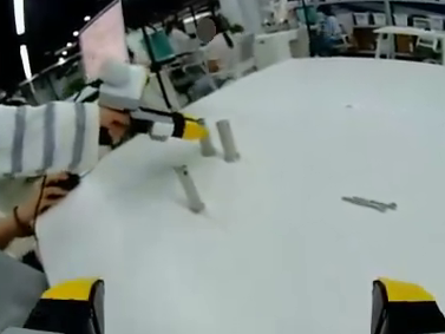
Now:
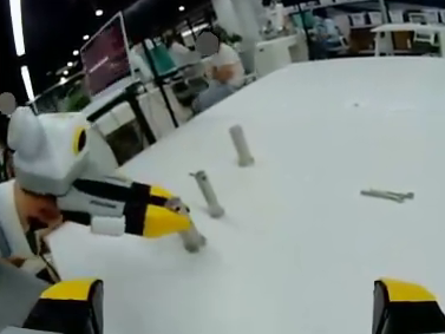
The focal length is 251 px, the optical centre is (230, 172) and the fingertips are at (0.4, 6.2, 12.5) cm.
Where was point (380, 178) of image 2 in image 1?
[366, 186]
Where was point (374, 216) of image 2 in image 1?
[357, 224]
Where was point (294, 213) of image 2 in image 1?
[275, 214]
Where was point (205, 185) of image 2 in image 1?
[187, 180]
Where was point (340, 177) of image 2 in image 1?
[326, 180]
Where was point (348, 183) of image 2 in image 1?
[333, 188]
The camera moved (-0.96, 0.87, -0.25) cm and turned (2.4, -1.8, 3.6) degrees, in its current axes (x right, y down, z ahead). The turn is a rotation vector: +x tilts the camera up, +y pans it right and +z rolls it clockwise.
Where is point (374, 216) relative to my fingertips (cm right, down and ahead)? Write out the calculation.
Match in image 1: (357, 224)
Lens distortion: too large to triangulate
Estimated depth: about 22.0 cm
Right of the camera: about 14.4 cm
Down from the camera: about 4.4 cm
Offset = (right, down, depth) - fingertips = (14.4, 4.4, 22.0) - (0.4, 6.2, 12.5) = (14.0, -1.8, 9.5) cm
Is that point where the fingertips would close? no
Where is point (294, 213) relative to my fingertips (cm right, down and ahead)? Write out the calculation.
Match in image 1: (275, 214)
Lens distortion: small
Without the rotation = (275, 214) rotated by (-2.4, 1.8, -3.6) degrees = (286, 222)
Shift in y = 222 - 213 = 9 px, too small to triangulate
Estimated depth: about 26.9 cm
Right of the camera: about 7.1 cm
Down from the camera: about 4.4 cm
Offset = (right, down, depth) - fingertips = (7.1, 4.4, 26.9) - (0.4, 6.2, 12.5) = (6.7, -1.8, 14.4) cm
Is that point where the fingertips would close? no
